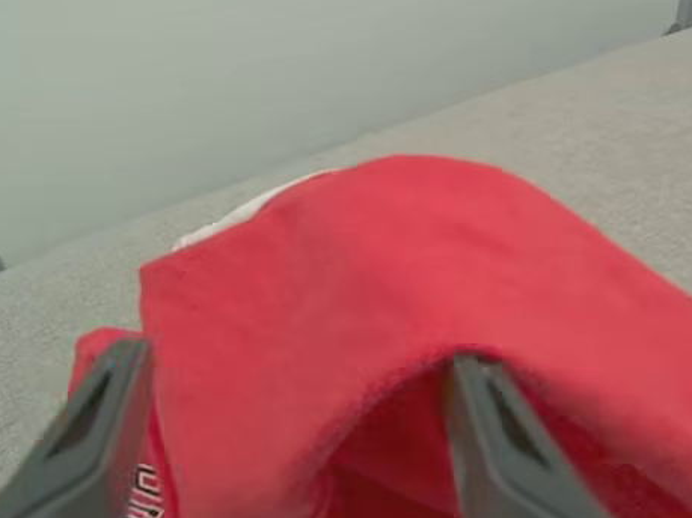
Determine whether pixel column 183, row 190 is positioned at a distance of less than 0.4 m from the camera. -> No
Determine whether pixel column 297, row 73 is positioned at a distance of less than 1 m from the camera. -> Yes
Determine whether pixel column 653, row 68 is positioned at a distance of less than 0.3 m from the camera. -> No
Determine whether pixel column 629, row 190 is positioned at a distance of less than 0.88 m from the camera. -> Yes
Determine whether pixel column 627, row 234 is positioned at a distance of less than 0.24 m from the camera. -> No
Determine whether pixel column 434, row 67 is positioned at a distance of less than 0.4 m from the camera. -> No
